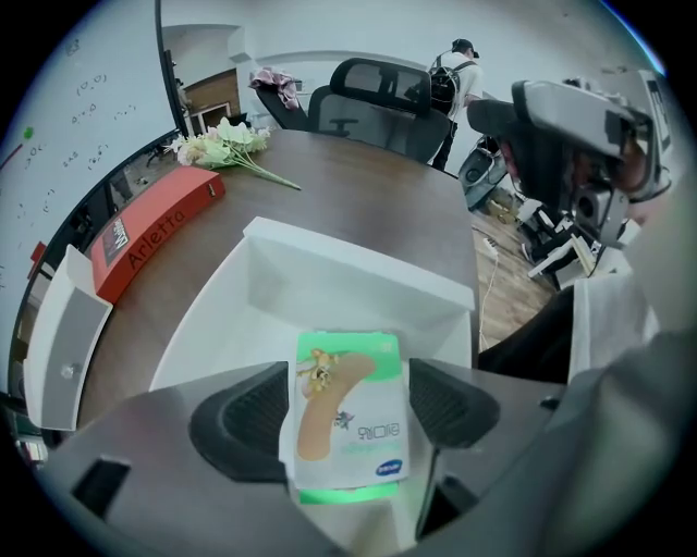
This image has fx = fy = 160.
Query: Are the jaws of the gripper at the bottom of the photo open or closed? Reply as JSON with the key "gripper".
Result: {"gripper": "open"}
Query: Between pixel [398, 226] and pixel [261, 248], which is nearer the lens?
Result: Pixel [261, 248].
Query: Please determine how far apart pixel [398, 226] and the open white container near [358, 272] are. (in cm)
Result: 15.2 cm.
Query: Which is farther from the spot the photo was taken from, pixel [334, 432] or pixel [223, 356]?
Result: Pixel [223, 356].
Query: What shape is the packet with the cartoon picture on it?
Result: It is a rectangle with slightly rounded corners.
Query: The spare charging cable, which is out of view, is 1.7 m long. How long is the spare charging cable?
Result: 1.7 m
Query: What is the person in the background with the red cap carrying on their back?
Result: A backpack, but the cap is black.
